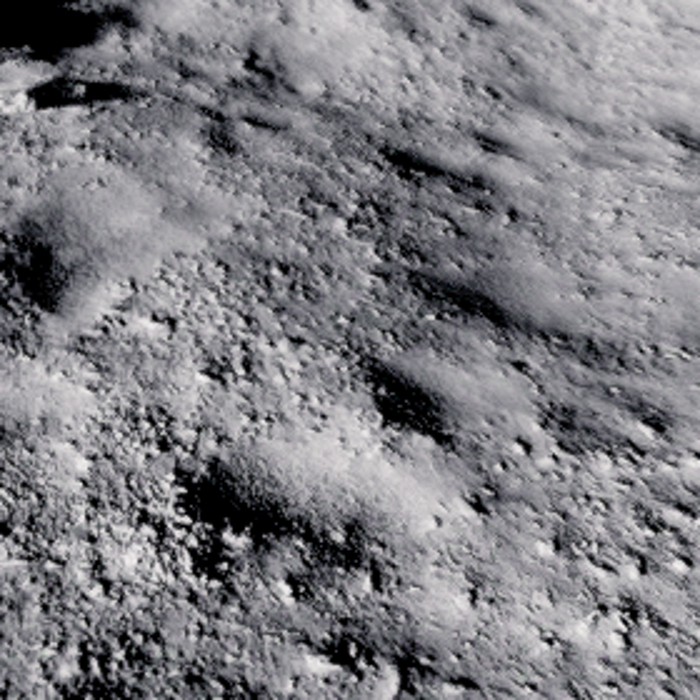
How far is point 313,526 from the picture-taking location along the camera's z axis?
329 centimetres

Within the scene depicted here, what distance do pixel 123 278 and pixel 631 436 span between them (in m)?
3.01

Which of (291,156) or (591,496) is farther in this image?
(291,156)

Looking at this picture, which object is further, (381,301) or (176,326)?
(381,301)

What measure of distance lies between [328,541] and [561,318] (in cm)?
233

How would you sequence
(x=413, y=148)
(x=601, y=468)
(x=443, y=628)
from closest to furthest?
(x=443, y=628) < (x=601, y=468) < (x=413, y=148)

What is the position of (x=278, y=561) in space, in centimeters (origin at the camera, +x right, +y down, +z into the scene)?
(-28, 85, 315)

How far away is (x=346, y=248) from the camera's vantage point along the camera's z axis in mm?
5411

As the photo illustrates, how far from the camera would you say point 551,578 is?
300 centimetres

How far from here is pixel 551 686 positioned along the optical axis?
2.56 meters

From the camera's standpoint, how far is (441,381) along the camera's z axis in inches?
164

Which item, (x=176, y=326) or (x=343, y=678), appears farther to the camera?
(x=176, y=326)

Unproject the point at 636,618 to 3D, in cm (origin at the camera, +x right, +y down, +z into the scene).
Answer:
(108, 101, 279)

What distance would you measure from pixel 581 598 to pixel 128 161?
4769mm

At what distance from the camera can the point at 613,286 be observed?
5210mm

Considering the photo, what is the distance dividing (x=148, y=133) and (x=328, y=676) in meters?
5.22

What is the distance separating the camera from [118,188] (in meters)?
5.92

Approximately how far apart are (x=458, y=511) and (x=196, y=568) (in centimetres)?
109

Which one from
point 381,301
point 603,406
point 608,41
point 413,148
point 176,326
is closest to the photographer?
point 603,406

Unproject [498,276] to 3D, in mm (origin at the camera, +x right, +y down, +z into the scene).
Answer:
(984, -449, 5256)

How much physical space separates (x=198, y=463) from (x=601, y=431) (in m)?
1.93

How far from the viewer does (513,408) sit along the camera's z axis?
3.99 metres

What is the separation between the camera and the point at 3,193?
592 centimetres
